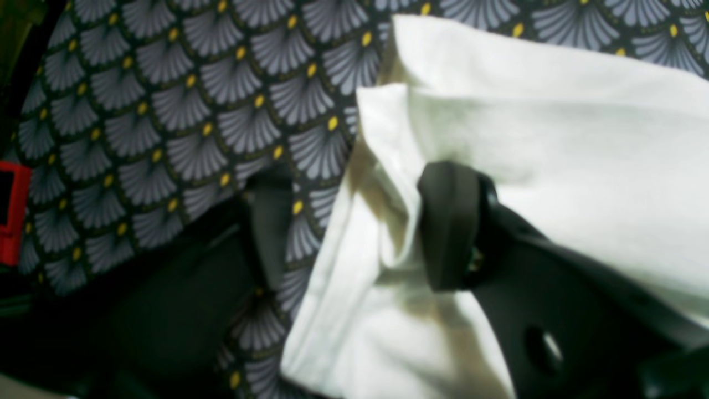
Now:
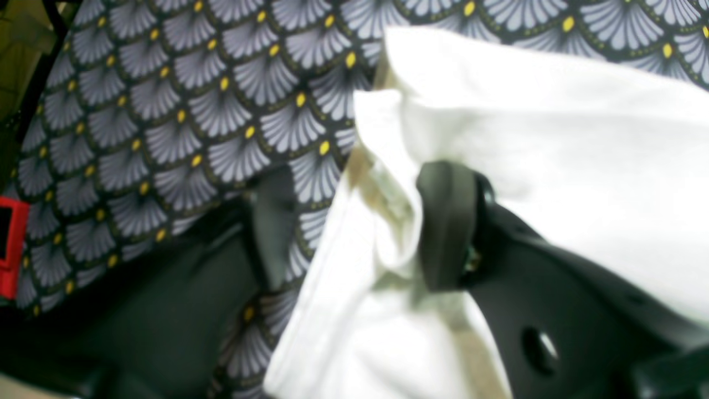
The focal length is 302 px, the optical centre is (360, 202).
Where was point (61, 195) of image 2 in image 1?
[66, 158]
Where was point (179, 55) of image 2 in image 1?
[188, 15]
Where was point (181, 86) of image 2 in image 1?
[195, 52]
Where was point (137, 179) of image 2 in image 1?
[149, 145]
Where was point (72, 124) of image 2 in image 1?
[74, 85]
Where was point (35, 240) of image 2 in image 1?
[38, 206]
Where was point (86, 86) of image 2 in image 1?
[88, 46]
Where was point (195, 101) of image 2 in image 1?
[207, 68]
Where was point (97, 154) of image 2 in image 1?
[101, 117]
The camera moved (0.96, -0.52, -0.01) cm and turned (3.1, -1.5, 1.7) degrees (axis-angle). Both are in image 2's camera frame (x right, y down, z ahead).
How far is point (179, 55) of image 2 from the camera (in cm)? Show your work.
Match in image 1: (188, 15)
Lens distortion: small
Without the rotation = (188, 15) rotated by (-3.1, 1.5, -1.7) degrees = (198, 44)
Disparity in x = 198 − 179 = 19 px
Pixels from centre = 198 − 360 = -162 px
Depth = (focal length × move right − pixels from centre × move ahead) / disparity = (302 × 0.96 − (-162) × (-0.01)) / 19 = (289.92 − 1.62) / 19 = 288.3 / 19 = 15.2 cm
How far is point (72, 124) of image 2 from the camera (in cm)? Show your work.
Match in image 1: (74, 85)
Lens distortion: small
Without the rotation = (74, 85) rotated by (-3.1, 1.5, -1.7) degrees = (91, 114)
Disparity in x = 91 − 72 = 19 px
Pixels from centre = 91 − 360 = -269 px
Depth = (focal length × move right − pixels from centre × move ahead) / disparity = (302 × 0.96 − (-269) × (-0.01)) / 19 = (289.92 − 2.69) / 19 = 287.23 / 19 = 15.1 cm
